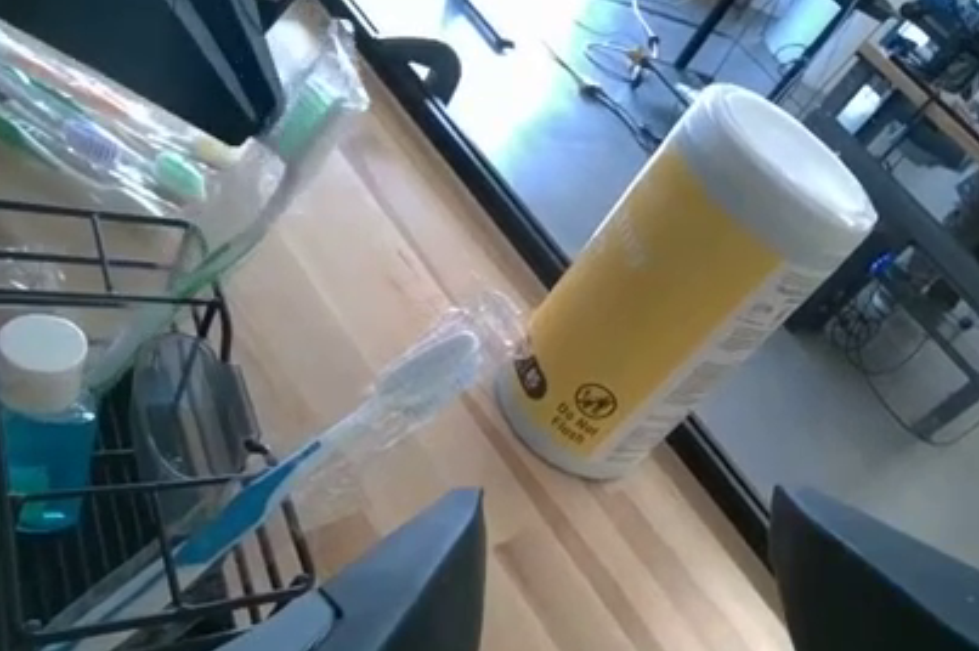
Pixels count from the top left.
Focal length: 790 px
> If the wrist camera were rolled a full turn about its viewing axis before the shot, which side of the blue bottle near (42,416) would the wrapped blue toothbrush near (300,467) appear on, right or left?
right
> Which one, the wrapped blue toothbrush near (300,467) or the blue bottle near (42,416), is not the leftmost of the two?
the wrapped blue toothbrush
